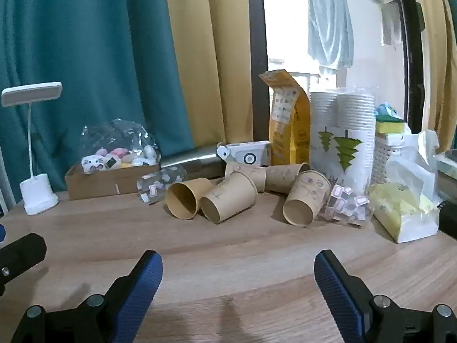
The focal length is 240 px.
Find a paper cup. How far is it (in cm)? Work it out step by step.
Position in the image: (234, 195)
Opposite edges: (207, 217), (251, 180)
Size in the image = √((251 − 207)² + (217 − 180)²) = 57 px
True size ≈ 10.4 cm
Depth = focal length × true size ÷ size in the image = 240 × 10.4 ÷ 57 = 43.8 cm
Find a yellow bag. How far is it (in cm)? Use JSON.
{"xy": [290, 119], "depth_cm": 48.5}
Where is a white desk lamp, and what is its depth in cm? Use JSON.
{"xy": [39, 197], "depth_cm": 45.8}
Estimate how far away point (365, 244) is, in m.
0.315
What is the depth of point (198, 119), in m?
0.585
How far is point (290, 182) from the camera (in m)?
0.453
